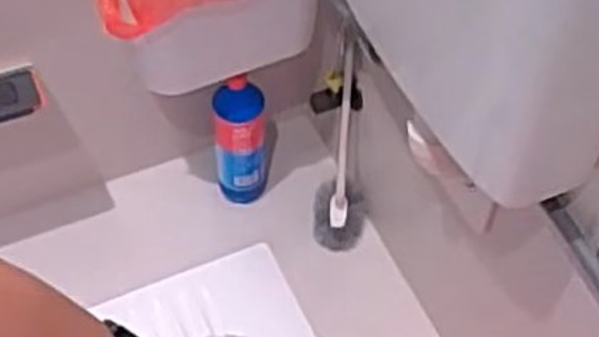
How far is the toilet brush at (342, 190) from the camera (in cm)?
138.0
